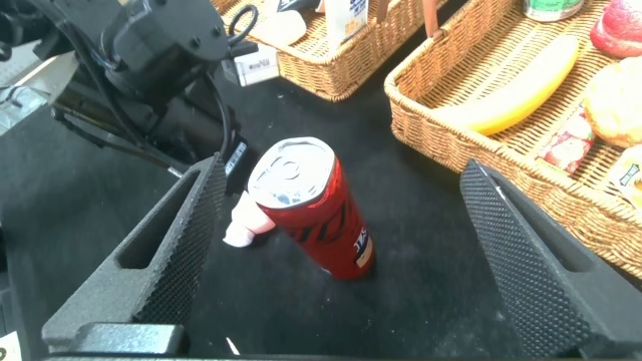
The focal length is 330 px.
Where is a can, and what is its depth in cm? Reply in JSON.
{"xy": [297, 185], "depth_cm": 19.6}
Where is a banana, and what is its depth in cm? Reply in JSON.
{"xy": [489, 114], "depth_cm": 30.9}
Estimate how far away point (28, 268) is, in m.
0.439
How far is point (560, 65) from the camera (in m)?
0.314
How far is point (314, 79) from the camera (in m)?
0.423
